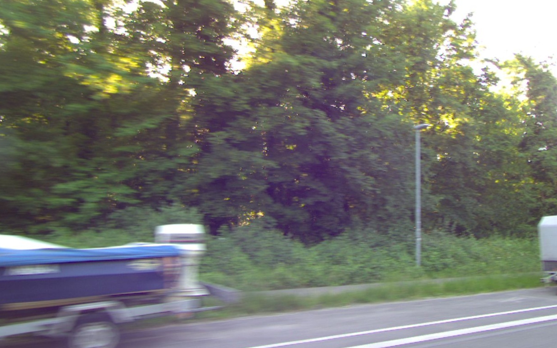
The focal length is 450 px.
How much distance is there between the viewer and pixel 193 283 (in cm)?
679

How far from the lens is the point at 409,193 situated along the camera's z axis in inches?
803

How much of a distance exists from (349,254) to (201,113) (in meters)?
7.11

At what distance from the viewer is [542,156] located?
24.0 metres

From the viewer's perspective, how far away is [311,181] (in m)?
18.0

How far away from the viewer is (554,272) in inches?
432

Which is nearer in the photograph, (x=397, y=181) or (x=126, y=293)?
(x=126, y=293)

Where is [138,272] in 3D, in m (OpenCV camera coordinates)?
(-1.75, 1.19, 5.53)

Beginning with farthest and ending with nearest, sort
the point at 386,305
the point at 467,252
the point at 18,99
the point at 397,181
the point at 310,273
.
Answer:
1. the point at 397,181
2. the point at 467,252
3. the point at 18,99
4. the point at 310,273
5. the point at 386,305

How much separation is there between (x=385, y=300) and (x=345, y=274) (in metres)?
4.55

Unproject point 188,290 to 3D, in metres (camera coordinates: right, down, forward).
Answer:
(-1.36, 1.69, 6.63)

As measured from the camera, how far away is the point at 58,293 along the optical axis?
509 cm

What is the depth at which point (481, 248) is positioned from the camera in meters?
18.5

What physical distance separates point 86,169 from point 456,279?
13.3 m

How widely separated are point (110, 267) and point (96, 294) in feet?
1.83

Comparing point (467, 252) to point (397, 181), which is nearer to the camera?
point (467, 252)

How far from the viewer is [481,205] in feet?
83.8

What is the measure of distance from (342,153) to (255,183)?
3.41 m

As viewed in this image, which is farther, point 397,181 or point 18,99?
point 397,181

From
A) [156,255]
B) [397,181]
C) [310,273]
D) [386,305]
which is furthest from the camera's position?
[397,181]

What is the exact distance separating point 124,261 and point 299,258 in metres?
9.14

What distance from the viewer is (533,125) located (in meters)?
25.4

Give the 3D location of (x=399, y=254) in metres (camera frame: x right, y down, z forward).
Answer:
(4.43, 2.81, 16.06)
